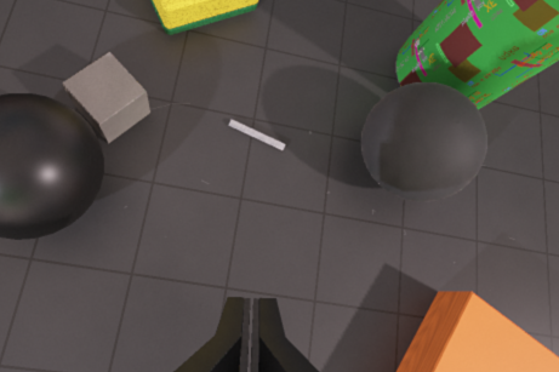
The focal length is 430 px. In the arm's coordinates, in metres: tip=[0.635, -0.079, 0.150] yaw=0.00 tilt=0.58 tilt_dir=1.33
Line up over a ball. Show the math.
Ball: at (20, 166)
Going straight down, the gripper lands at: (224, 311)
Offset right in the picture ~ -0.089 m
Offset up in the picture ~ 0.056 m
Picture right, in the arm's axes = (cos(yaw), sin(yaw)) = (cos(0.00), sin(0.00)) = (1.000, 0.000)
Picture up, in the arm's axes = (-sin(yaw), cos(yaw)) = (0.000, 1.000)
Move = offset right * picture right + offset up * picture up = -0.089 * (1.000, 0.000) + 0.056 * (0.000, 1.000) = (-0.089, 0.056) m
Goal = tip + move = (0.635, -0.079) + (-0.089, 0.056) = (0.546, -0.023) m
Length of the move = sqrt((-0.089)**2 + 0.056**2) = 0.105 m
Already lined up (within 0.02 m)? 0.105 >= 0.02, so no
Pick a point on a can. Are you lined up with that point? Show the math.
Can: at (523, 16)
Going straight down, the gripper lands at: (224, 311)
Offset right in the picture ~ 0.116 m
Offset up in the picture ~ 0.132 m
Picture right, in the arm's axes = (cos(yaw), sin(yaw)) = (cos(0.00), sin(0.00)) = (1.000, 0.000)
Picture up, in the arm's axes = (-sin(yaw), cos(yaw)) = (0.000, 1.000)
Move = offset right * picture right + offset up * picture up = 0.116 * (1.000, 0.000) + 0.132 * (0.000, 1.000) = (0.116, 0.132) m
Goal = tip + move = (0.635, -0.079) + (0.116, 0.132) = (0.751, 0.053) m
Length of the move = sqrt(0.116**2 + 0.132**2) = 0.176 m
Lined up (within 0.02 m)? 0.176 >= 0.02, so no
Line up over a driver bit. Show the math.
Driver bit: at (256, 135)
Going straight down, the gripper lands at: (224, 311)
Offset right in the picture ~ 0.013 m
Offset up in the picture ~ 0.100 m
Picture right, in the arm's axes = (cos(yaw), sin(yaw)) = (cos(0.00), sin(0.00)) = (1.000, 0.000)
Picture up, in the arm's axes = (-sin(yaw), cos(yaw)) = (0.000, 1.000)
Move = offset right * picture right + offset up * picture up = 0.013 * (1.000, 0.000) + 0.100 * (0.000, 1.000) = (0.013, 0.100) m
Goal = tip + move = (0.635, -0.079) + (0.013, 0.100) = (0.648, 0.021) m
Length of the move = sqrt(0.013**2 + 0.100**2) = 0.101 m
Already lined up (within 0.02 m)? 0.101 >= 0.02, so no
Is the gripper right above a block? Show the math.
Block: at (108, 96)
Going straight down, the gripper lands at: (224, 311)
Offset right in the picture ~ -0.068 m
Offset up in the picture ~ 0.104 m
Picture right, in the arm's axes = (cos(yaw), sin(yaw)) = (cos(0.00), sin(0.00)) = (1.000, 0.000)
Picture up, in the arm's axes = (-sin(yaw), cos(yaw)) = (0.000, 1.000)
Move = offset right * picture right + offset up * picture up = -0.068 * (1.000, 0.000) + 0.104 * (0.000, 1.000) = (-0.068, 0.104) m
Goal = tip + move = (0.635, -0.079) + (-0.068, 0.104) = (0.567, 0.025) m
Length of the move = sqrt((-0.068)**2 + 0.104**2) = 0.124 m
Lined up (within 0.02 m)? 0.124 >= 0.02, so no
